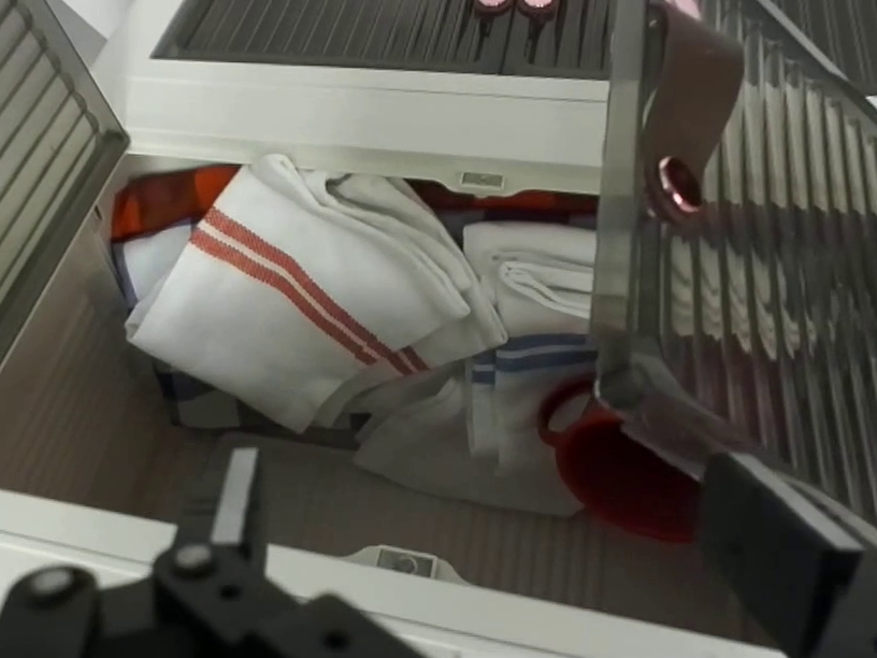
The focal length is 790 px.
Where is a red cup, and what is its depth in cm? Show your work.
Position in the image: (620, 480)
Edge pixels: (546, 400), (687, 542)
Span in pixels = sqrt((687 - 546)**2 + (542 - 400)**2) = 200 px
True span ~ 10.4 cm
Distance from the camera = focal length * true span / span in pixels = 790 * 10.4 / 200 = 41.1 cm
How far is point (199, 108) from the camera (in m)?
0.42
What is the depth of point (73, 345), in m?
0.46
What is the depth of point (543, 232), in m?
0.39
